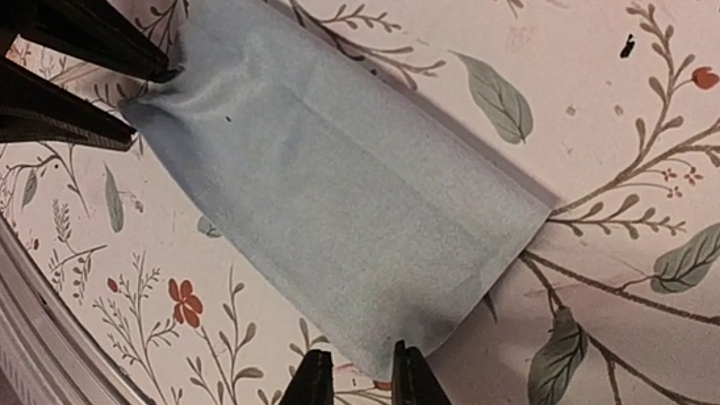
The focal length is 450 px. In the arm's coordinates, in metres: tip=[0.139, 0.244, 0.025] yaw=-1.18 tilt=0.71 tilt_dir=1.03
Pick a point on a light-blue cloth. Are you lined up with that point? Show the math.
Light-blue cloth: pixel (384, 225)
Where the gripper would land, going straight down: (391, 343)
Gap right in the image ≈ -0.001 m
Gap up in the image ≈ 0.032 m
Image right, in the arm's axes = (cos(yaw), sin(yaw)) = (cos(-1.18), sin(-1.18)) = (0.381, -0.925)
Image up, in the arm's axes = (-sin(yaw), cos(yaw)) = (0.925, 0.381)
Move = gap right × image right + gap up × image up = -0.001 × (0.381, -0.925) + 0.032 × (0.925, 0.381) = (0.029, 0.013) m
Target = tip + move = (0.139, 0.244) + (0.029, 0.013) = (0.168, 0.257) m
Length of the move = √(0.029² + 0.013²) = 0.032 m
Lined up (within 0.02 m)? 0.032 ≥ 0.02, so no
